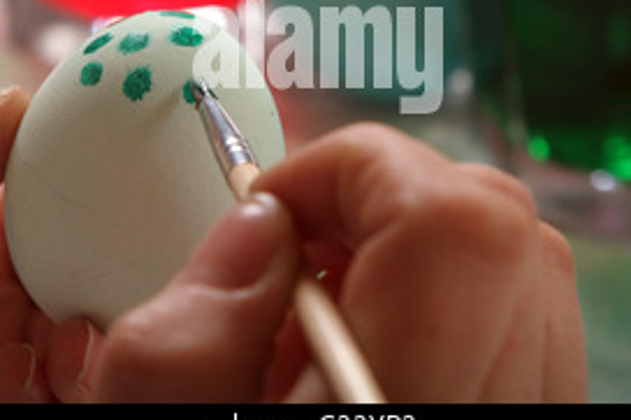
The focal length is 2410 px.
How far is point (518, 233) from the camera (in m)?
0.345
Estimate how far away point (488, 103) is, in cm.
52.7
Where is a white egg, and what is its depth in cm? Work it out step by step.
Pixel: (126, 163)
Opposite edges: (40, 307), (209, 24)
Size in pixels = sqrt((209 - 40)**2 + (307 - 24)**2) = 330 px
Actual size ~ 5.3 cm
Distance = focal length * actual size / size in pixels = 2410 * 5.3 / 330 = 38.7 cm
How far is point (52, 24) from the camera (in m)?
0.573
